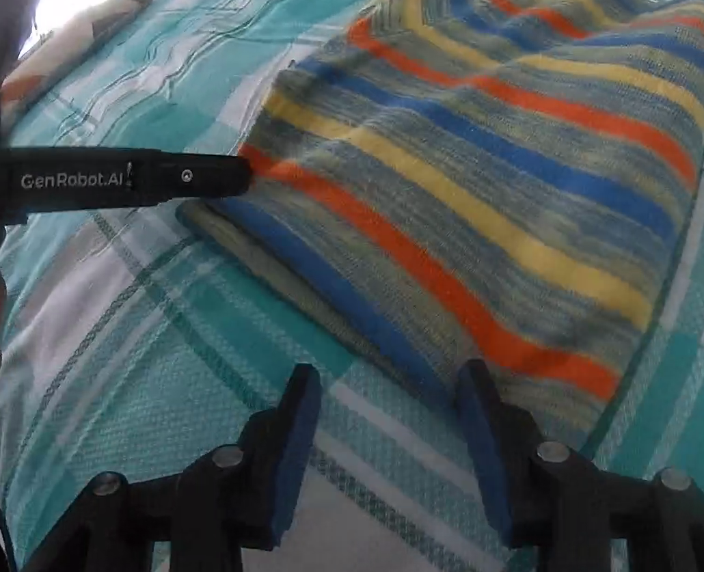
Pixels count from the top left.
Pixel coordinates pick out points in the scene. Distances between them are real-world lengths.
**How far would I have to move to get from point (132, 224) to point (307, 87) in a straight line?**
10.4 centimetres

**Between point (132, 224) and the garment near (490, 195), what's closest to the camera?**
the garment near (490, 195)

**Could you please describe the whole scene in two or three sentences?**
A piece of fabric with orange, blue, yellow and greyish stripes lies on a teal and white plaid cloth. Black gripper fingers reach in from the bottom of the view, with one close to the edge of the striped fabric. A dark bar extends in from the left and meets the striped fabric's corner.

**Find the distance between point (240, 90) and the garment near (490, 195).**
16.2 centimetres

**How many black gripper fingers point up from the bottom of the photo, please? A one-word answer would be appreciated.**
Two

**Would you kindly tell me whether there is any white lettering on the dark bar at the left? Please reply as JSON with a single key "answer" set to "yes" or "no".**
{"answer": "yes"}

